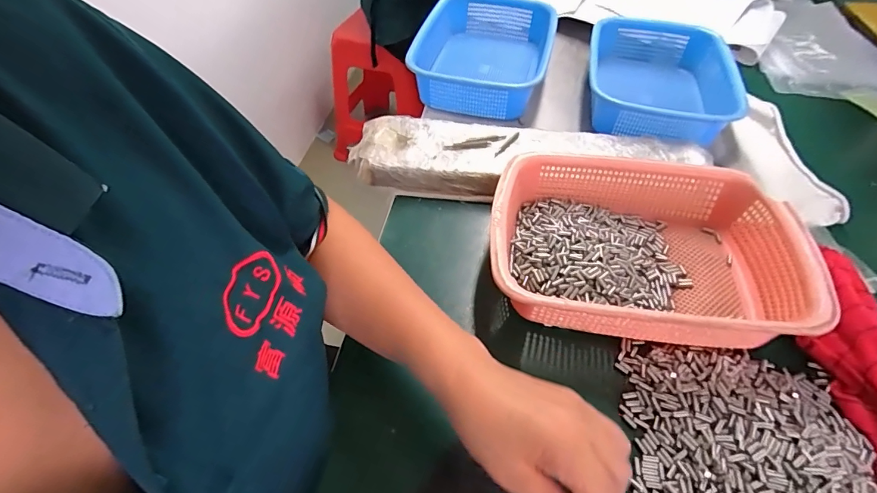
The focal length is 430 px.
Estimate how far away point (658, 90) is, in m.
0.64
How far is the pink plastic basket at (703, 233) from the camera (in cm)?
45.3
